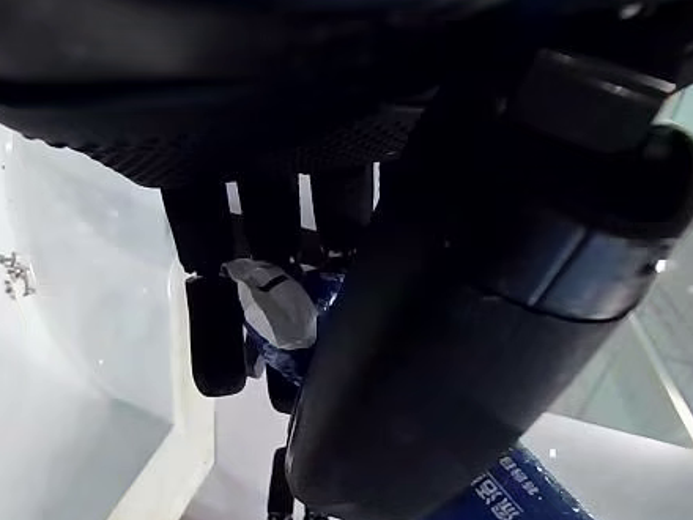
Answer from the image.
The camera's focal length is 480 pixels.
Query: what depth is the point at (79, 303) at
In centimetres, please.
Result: 44.6 centimetres
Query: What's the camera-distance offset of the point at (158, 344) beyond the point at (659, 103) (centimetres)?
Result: 42.6 centimetres
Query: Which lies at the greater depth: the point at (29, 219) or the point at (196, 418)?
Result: The point at (196, 418)
